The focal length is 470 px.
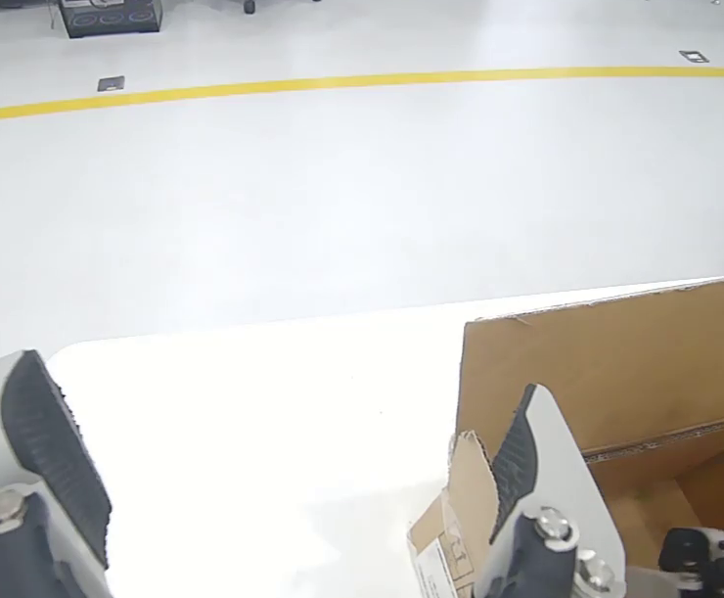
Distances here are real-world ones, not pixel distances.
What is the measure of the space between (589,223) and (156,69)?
1.959 meters

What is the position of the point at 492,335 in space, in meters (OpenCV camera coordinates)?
(0.075, 0.022, 0.283)

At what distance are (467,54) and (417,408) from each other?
239.3 centimetres

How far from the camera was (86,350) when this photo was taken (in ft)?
1.712

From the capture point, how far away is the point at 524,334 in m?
0.288

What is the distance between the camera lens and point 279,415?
1.643 ft

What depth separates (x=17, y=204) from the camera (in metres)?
1.530

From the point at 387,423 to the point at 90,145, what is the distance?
1832 mm

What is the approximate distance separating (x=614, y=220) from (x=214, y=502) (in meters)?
1.776

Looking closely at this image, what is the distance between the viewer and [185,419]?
0.483 meters

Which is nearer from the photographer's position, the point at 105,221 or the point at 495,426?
the point at 495,426

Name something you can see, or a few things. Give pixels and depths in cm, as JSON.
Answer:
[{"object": "white table", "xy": [267, 392], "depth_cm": 51.6}, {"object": "box", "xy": [658, 373], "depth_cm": 33.1}]

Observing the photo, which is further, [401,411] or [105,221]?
[105,221]

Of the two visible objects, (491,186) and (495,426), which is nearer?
(495,426)

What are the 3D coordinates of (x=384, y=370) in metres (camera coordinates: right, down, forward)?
(0.026, 0.084, 0.554)

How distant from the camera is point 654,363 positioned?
0.326m

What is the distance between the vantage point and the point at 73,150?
5.722 ft

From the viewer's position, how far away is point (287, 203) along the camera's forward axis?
5.482ft
